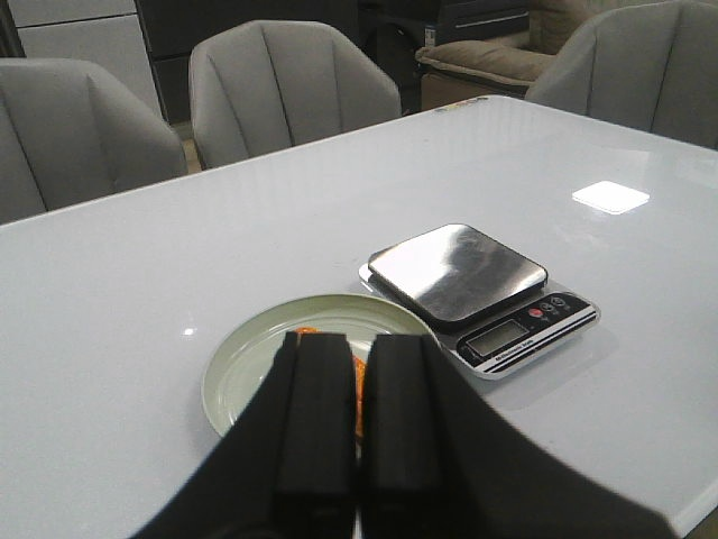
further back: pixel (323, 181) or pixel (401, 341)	pixel (323, 181)
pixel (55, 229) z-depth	76.4 cm
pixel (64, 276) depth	65.7 cm
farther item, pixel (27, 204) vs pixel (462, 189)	pixel (27, 204)
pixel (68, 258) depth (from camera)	69.1 cm
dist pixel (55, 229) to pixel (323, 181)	38.1 cm
